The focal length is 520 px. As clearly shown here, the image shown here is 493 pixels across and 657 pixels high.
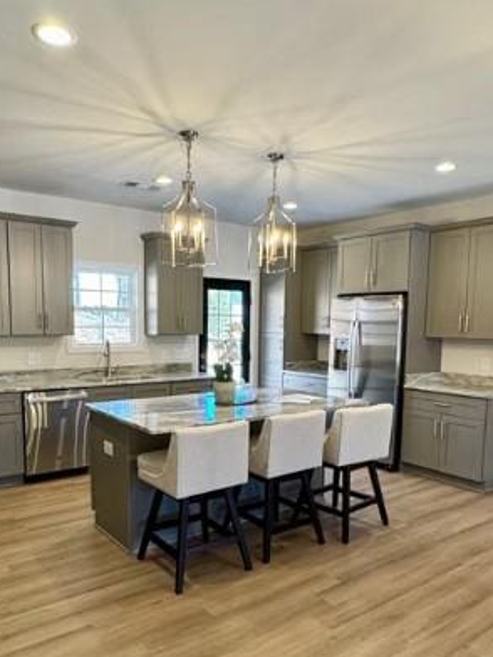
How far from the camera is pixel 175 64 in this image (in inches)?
106

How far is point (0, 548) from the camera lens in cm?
329

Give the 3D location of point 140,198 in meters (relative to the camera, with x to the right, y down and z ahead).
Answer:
(-1.11, -1.29, 5.56)

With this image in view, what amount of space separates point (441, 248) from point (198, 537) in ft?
12.3

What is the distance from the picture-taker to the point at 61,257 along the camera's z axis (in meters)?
5.24

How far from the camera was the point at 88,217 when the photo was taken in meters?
5.73

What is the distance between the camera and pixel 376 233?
5.72 metres

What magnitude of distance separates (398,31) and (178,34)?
3.09 feet

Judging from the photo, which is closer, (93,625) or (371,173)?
(93,625)

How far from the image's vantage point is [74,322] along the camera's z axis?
5.50 meters

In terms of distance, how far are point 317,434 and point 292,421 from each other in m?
0.25

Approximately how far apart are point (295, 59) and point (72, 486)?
3816 millimetres

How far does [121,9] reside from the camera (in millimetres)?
2251

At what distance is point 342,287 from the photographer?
19.8 feet

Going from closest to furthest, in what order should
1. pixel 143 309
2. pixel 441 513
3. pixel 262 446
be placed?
pixel 262 446
pixel 441 513
pixel 143 309

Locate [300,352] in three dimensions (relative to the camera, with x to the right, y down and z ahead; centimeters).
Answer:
(72, 38, 704)

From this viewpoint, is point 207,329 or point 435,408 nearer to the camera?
point 435,408

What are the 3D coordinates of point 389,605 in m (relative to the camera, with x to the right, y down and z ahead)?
(0.78, 1.53, 2.73)

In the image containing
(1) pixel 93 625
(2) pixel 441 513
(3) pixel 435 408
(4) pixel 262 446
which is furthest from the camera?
(3) pixel 435 408

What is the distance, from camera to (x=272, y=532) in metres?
3.35

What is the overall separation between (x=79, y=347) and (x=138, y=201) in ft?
5.50

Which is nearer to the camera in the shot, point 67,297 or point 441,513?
point 441,513

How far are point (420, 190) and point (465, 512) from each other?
298cm
